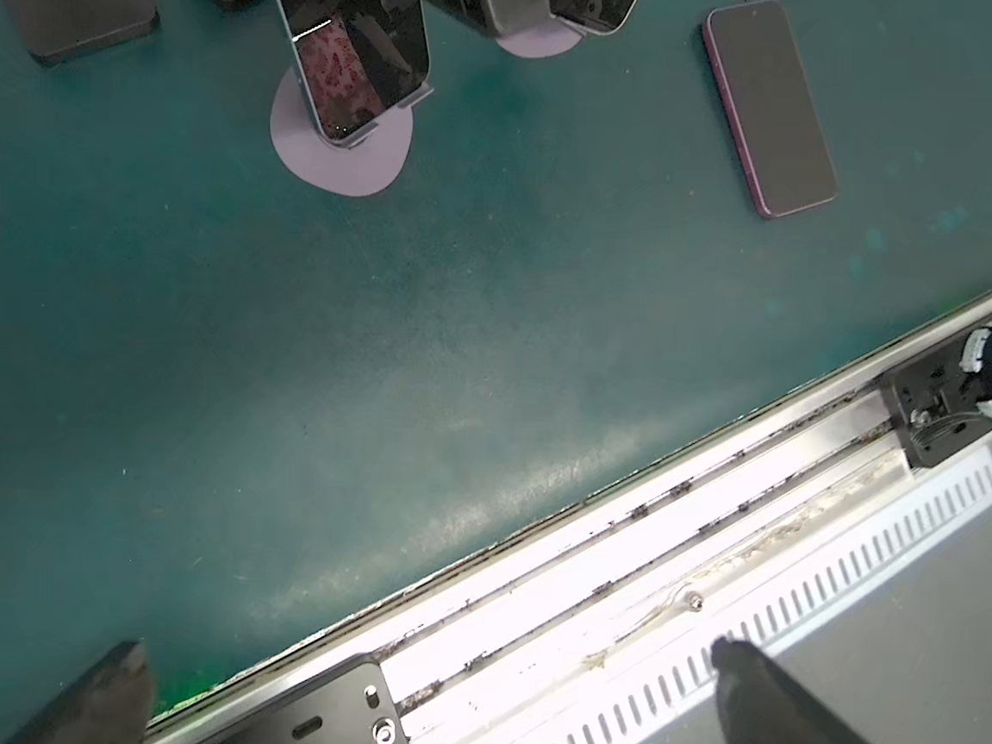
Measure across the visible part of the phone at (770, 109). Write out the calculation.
True size ≈ 14.6 cm
Opposite edges: (738, 5), (801, 209)
Size in pixels = sqrt((801 - 738)^2 + (209 - 5)^2) = 214 px
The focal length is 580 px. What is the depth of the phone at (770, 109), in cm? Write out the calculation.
Depth = focal length * true size / size in pixels = 580 * 14.6 / 214 = 39.6 cm
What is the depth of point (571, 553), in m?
0.353
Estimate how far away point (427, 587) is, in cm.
33.2
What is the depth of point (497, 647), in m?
0.335
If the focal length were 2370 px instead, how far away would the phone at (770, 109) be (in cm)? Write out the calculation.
Depth = focal length * true size / size in pixels = 2370 * 14.6 / 214 = 161.7 cm
